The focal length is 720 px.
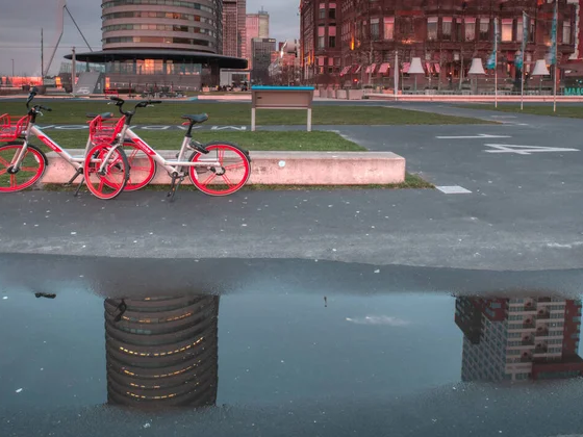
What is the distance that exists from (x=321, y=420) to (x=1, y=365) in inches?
73.3

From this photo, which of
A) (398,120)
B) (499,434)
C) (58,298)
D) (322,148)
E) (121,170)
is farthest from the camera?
(398,120)

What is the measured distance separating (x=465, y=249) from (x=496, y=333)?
2379 millimetres

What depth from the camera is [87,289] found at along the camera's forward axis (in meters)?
5.40

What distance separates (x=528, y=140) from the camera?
59.1ft

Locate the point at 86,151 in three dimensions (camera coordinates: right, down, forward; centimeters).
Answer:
(-267, -88, 934)

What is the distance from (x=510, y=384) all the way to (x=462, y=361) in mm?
351

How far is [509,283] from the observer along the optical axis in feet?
18.3

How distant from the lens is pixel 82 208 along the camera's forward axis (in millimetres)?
8727

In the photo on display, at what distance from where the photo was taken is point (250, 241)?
707 cm

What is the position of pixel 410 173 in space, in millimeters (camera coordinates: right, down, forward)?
(1956, -743, 11740)

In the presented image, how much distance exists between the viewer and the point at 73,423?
3.25m

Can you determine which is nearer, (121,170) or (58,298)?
(58,298)

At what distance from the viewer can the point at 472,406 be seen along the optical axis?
3.47 m

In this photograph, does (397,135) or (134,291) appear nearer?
(134,291)

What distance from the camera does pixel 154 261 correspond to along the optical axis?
6.26 metres

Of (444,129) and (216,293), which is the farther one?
(444,129)

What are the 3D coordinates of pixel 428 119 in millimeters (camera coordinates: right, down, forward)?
(5447, -3957, 28469)

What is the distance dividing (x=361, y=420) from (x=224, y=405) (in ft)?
2.20

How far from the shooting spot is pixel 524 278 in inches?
226

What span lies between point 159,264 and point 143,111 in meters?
28.8

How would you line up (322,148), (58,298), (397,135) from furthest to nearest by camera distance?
(397,135), (322,148), (58,298)

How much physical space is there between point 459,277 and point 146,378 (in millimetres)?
2931
